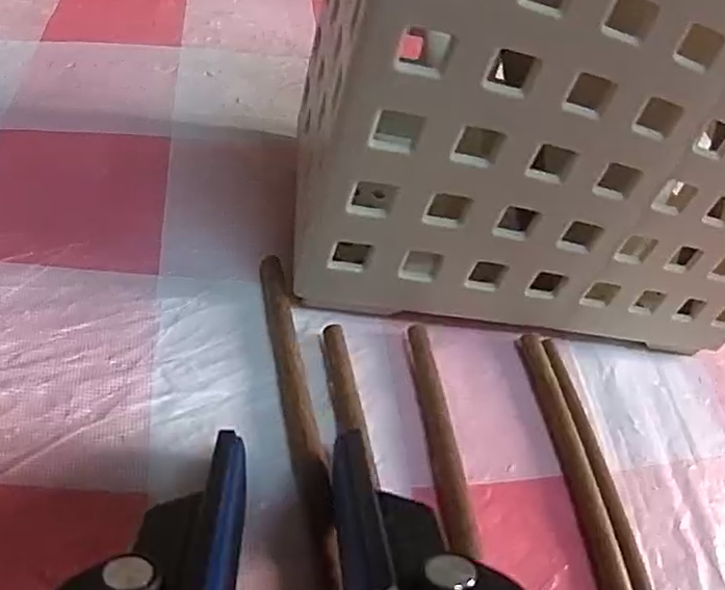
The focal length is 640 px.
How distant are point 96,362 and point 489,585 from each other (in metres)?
0.100

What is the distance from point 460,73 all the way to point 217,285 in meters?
0.083

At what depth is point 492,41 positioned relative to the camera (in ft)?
0.347

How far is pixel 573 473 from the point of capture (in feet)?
0.497

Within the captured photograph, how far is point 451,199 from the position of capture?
140mm

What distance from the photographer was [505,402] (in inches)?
6.38

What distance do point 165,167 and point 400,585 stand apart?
0.145 m

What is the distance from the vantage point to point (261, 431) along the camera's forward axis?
13.9 centimetres

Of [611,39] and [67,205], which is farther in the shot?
[67,205]

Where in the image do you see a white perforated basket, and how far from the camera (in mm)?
[585, 48], 107 mm

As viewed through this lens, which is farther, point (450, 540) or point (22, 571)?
point (450, 540)

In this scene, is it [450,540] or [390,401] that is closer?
[450,540]

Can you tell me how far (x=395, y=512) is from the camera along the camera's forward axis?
3.82 inches

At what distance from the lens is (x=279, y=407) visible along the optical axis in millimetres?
145

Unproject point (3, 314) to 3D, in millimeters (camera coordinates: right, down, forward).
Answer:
(-86, 5, 138)

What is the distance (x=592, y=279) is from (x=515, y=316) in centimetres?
2.3

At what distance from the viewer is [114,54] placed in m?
0.217

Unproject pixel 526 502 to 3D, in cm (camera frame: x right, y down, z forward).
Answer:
(4.0, 4.9, 14.5)
